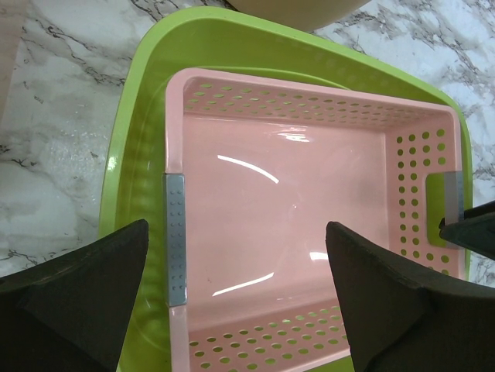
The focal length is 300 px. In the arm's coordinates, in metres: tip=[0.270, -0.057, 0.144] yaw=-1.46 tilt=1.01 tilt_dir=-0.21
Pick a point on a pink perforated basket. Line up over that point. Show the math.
Pink perforated basket: at (277, 158)
Spot straight below the gripper: (176, 219)
Offset right in the image ≈ 0.100 m
Offset up in the image ≈ 0.060 m
Image right, in the arm's axes = (cos(yaw), sin(yaw)) = (cos(-1.46), sin(-1.46)) = (0.111, -0.994)
Image up, in the arm's axes = (-sin(yaw), cos(yaw)) = (0.994, 0.111)
Move = offset right × image right + offset up × image up = 0.100 × (0.111, -0.994) + 0.060 × (0.994, 0.111) = (0.071, -0.093) m
Goal = tip + move = (0.270, -0.057) + (0.071, -0.093) = (0.341, -0.150) m
Length of the move = √(0.071² + (-0.093)²) = 0.117 m
Already lined up (within 0.02 m)? 0.117 ≥ 0.02, so no
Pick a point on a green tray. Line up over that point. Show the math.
Green tray: at (202, 36)
Spot straight below the gripper: (176, 219)
Offset right in the image ≈ -0.001 m
Offset up in the image ≈ 0.127 m
Image right, in the arm's axes = (cos(yaw), sin(yaw)) = (cos(-1.46), sin(-1.46)) = (0.111, -0.994)
Image up, in the arm's axes = (-sin(yaw), cos(yaw)) = (0.994, 0.111)
Move = offset right × image right + offset up × image up = -0.001 × (0.111, -0.994) + 0.127 × (0.994, 0.111) = (0.126, 0.015) m
Goal = tip + move = (0.270, -0.057) + (0.126, 0.015) = (0.396, -0.042) m
Length of the move = √(0.126² + 0.015²) = 0.127 m
Already lined up (within 0.02 m)? 0.127 ≥ 0.02, so no
